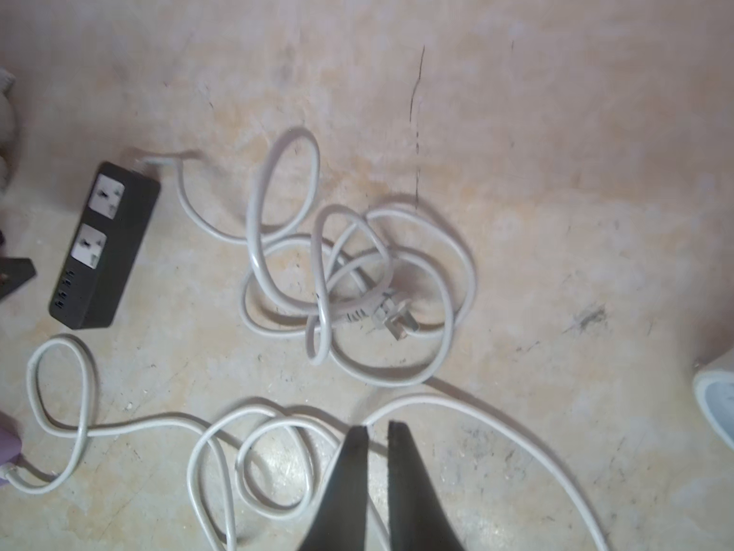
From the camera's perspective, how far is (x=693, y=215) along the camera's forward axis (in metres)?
0.23

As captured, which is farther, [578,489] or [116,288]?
[116,288]

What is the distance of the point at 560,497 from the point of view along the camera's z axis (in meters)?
0.24

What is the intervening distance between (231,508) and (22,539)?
0.27 m

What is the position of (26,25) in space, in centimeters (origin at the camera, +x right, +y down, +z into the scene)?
(-44.5, -30.5, 42.5)

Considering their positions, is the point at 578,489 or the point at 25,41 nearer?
the point at 578,489

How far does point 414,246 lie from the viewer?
0.925ft

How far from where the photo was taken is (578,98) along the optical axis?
0.26 metres

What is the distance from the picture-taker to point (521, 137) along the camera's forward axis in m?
0.27

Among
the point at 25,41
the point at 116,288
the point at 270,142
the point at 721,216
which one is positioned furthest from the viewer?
the point at 25,41

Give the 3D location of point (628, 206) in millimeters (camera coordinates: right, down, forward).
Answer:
(202, -50, 242)

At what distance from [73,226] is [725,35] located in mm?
643

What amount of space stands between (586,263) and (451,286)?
10.4cm

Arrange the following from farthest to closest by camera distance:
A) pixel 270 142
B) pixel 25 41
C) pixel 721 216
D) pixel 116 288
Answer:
pixel 25 41 > pixel 116 288 > pixel 270 142 > pixel 721 216

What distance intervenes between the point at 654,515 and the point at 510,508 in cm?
9.6

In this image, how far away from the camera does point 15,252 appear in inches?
15.69

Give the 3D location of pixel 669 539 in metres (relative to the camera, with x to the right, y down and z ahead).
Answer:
(0.213, 0.173, 0.222)

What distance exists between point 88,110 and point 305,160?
29.4 cm

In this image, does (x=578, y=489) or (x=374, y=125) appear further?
(x=374, y=125)

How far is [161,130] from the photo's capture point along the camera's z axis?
35.9 centimetres

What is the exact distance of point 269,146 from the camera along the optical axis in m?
0.32

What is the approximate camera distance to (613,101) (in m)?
0.25

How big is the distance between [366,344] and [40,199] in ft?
1.42
